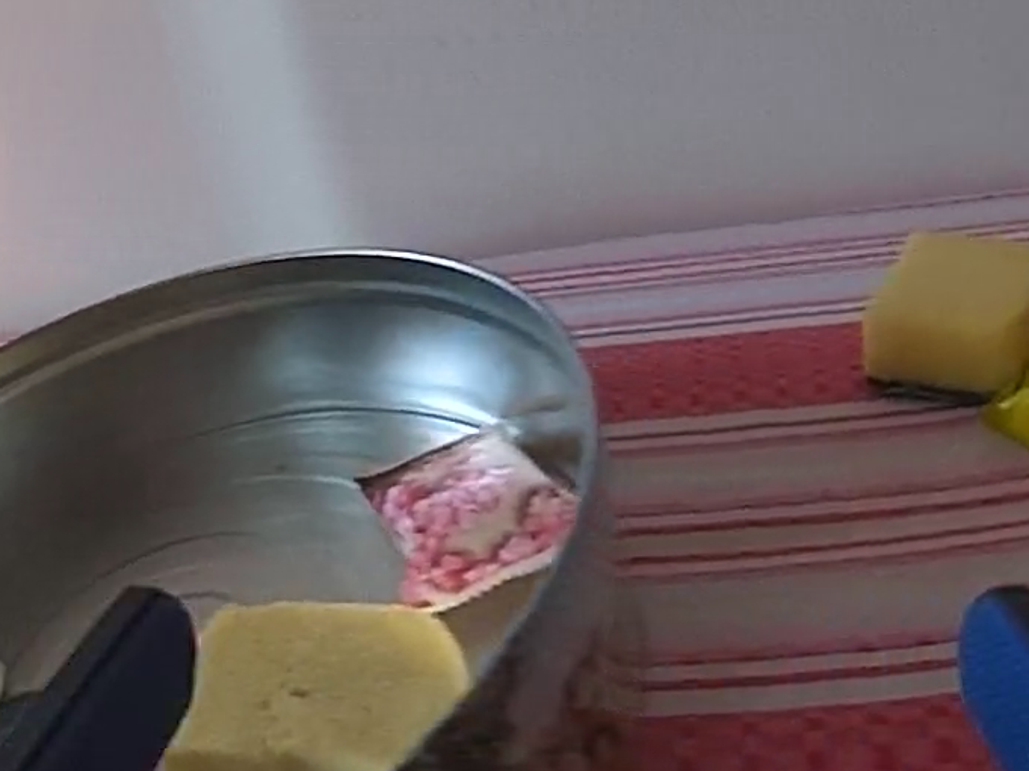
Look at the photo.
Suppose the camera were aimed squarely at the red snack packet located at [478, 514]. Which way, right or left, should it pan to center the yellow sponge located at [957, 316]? right
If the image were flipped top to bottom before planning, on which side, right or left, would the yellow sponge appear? right
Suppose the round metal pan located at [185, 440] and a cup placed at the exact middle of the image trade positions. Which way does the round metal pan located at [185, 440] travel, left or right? right
